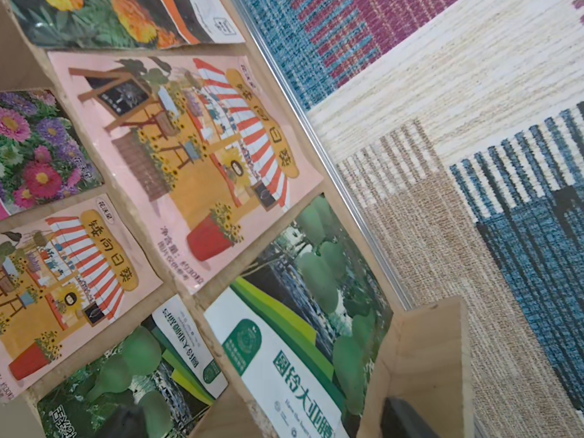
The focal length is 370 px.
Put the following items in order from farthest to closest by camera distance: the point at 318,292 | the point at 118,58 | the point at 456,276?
the point at 456,276, the point at 318,292, the point at 118,58

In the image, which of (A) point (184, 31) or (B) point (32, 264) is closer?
(A) point (184, 31)

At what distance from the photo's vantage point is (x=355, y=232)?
33.7 cm

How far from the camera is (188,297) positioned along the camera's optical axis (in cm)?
16.3

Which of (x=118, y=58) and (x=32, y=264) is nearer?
(x=118, y=58)

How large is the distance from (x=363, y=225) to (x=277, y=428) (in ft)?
1.15

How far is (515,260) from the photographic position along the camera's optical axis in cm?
45.9

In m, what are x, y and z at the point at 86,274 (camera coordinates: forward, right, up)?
(0.344, -0.198, -0.049)

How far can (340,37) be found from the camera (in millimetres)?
443

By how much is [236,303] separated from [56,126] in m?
0.32

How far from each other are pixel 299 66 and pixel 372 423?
0.38 m

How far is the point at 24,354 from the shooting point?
28.2cm

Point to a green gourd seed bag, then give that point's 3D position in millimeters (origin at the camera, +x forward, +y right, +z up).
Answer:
(291,355), at (202, -1, -68)

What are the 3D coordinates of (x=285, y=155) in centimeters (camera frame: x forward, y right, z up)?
(28.0, -0.6, 4.5)

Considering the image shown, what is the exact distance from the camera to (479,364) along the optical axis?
0.53 m

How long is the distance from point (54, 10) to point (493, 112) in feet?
1.34

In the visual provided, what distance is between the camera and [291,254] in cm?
23.9

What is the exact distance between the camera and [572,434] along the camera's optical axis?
1.674 ft
